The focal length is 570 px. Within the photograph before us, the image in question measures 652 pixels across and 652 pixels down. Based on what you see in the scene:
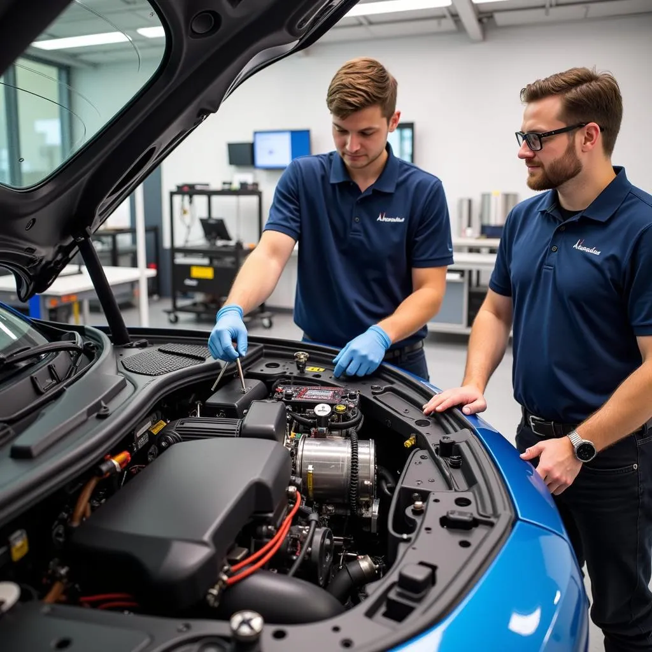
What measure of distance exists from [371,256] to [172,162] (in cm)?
651

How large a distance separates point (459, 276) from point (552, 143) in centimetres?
418

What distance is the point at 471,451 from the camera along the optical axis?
3.94ft

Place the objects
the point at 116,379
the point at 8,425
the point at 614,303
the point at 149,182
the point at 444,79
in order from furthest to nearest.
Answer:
the point at 149,182 > the point at 444,79 > the point at 614,303 > the point at 116,379 > the point at 8,425

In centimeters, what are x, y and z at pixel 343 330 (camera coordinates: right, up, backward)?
(6, -2, -210)

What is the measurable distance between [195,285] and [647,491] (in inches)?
226

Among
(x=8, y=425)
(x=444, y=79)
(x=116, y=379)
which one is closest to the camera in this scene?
(x=8, y=425)

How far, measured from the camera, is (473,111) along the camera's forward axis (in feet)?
20.6

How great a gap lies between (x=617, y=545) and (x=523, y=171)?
17.5 feet

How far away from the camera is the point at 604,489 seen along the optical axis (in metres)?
1.52

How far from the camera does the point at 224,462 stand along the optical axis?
1.01 meters

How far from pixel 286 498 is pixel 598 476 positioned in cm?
93

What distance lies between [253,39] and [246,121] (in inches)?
250

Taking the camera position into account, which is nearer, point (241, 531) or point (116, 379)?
point (241, 531)

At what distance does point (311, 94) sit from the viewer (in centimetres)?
689

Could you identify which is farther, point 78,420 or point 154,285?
point 154,285

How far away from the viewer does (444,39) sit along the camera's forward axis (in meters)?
6.27

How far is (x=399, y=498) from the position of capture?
1115 mm

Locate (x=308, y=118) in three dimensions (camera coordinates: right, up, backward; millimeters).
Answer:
(-214, 2533, -6961)

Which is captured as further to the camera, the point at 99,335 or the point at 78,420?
the point at 99,335

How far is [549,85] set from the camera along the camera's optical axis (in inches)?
60.7

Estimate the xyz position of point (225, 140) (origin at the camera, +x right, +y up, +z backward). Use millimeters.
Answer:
(-1324, 2435, -7473)

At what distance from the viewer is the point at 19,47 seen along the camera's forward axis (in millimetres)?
919
